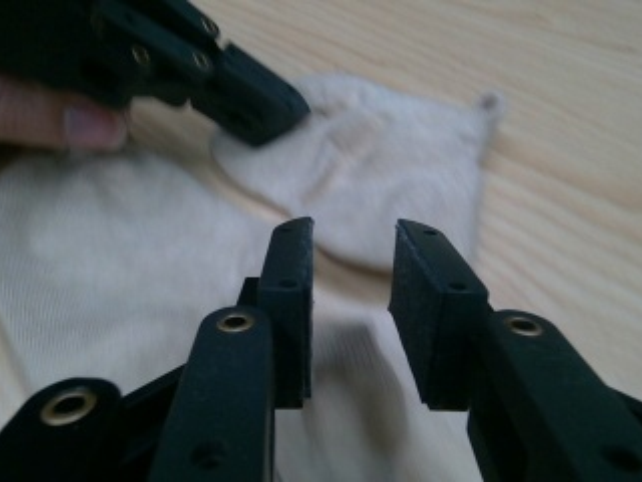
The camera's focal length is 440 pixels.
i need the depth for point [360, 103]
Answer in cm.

about 19.4 cm

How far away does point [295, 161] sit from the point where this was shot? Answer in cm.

about 17.7 cm

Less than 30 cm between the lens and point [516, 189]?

yes

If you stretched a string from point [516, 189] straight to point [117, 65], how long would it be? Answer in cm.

about 14.4 cm

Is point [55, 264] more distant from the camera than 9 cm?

yes

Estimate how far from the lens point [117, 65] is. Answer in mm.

about 125 mm

